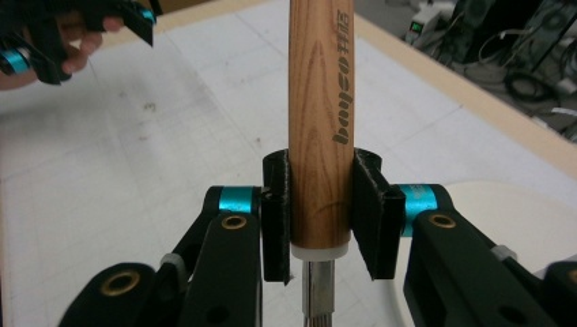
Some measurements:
1. Depth reading at the surface at x=442, y=33?
~62.8 in
2. So which is further, the surface at x=392, y=56 or the surface at x=391, y=106?
the surface at x=392, y=56
3. Does the surface at x=502, y=96 or the surface at x=44, y=222 sit farther from the camera?
the surface at x=502, y=96
4. what depth is the surface at x=198, y=86 at
~15.9 in
5. Measure the surface at x=44, y=222 to the surface at x=157, y=42, straight line.
~12.6 in
6. At what distance from the camera does the surface at x=157, y=42 appear?
~18.8 in
